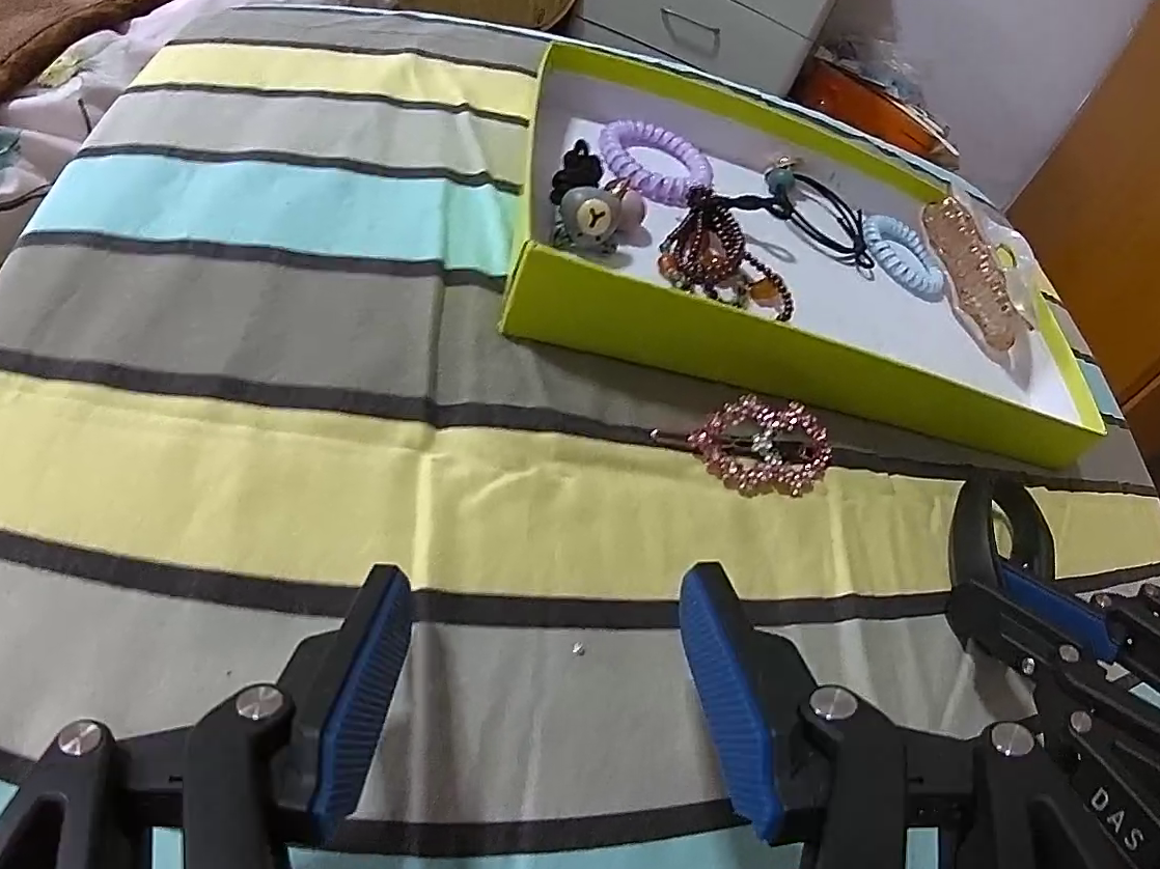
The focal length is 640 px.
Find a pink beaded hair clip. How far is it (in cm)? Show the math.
Location: (756, 446)
Edge pixels: (740, 493), (742, 395)
Size in pixels = √((742 - 740)² + (493 - 395)²) = 98 px
True size ≈ 2.8 cm
Depth = focal length · true size / size in pixels = 640 · 2.8 / 98 = 18.3 cm
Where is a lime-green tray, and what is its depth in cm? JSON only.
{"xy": [572, 302], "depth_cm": 17.0}
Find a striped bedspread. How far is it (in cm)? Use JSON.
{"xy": [231, 381], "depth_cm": 15.2}
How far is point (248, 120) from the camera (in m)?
0.215
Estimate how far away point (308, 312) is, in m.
0.170
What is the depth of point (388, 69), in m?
0.256
